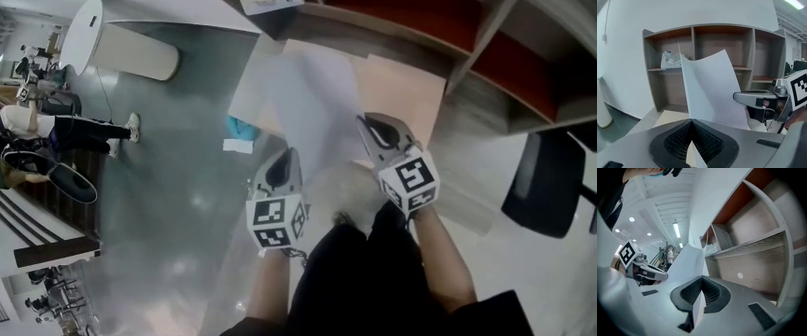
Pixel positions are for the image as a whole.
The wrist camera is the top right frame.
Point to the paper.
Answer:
(711, 88)

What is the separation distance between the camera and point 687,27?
29.8 centimetres

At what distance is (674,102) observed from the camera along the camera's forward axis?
601 mm

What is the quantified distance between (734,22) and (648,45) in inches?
22.54

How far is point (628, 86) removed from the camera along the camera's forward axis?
0.599 m

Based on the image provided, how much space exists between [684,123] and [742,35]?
1.837 feet

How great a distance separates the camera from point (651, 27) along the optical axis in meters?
0.398

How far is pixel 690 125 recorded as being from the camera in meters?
0.097

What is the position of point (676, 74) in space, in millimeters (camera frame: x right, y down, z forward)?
(-192, -67, 517)

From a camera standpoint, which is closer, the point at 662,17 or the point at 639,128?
the point at 639,128

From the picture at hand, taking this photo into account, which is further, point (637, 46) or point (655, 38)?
point (637, 46)

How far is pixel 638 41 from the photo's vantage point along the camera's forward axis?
43.5 cm

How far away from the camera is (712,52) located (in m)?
0.457

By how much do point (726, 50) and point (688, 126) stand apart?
0.484 metres

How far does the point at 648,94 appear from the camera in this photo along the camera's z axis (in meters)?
0.601

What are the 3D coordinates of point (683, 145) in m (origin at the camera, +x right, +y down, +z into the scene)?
(-0.022, 0.082, 0.078)

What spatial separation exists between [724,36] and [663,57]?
15.63 inches

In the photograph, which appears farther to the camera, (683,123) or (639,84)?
(639,84)
